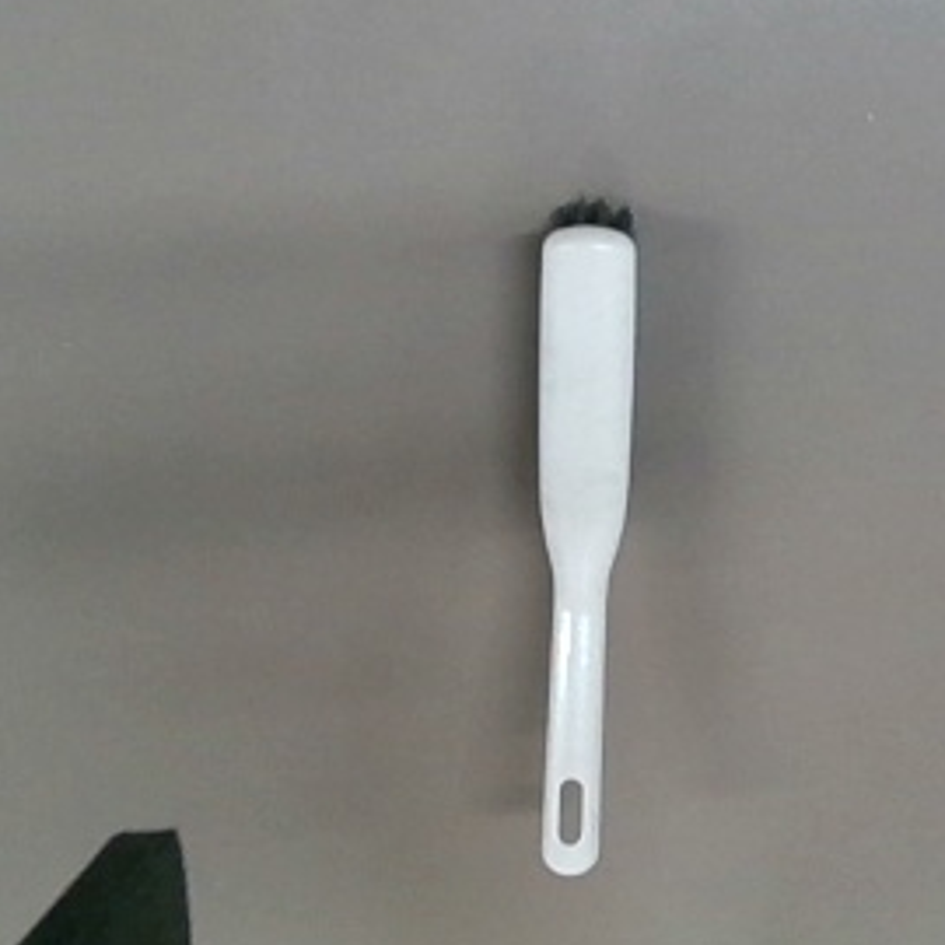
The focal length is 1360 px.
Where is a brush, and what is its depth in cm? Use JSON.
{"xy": [575, 456], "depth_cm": 57.5}
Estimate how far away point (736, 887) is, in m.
0.678
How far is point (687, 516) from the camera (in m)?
0.632
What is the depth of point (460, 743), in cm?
65.5
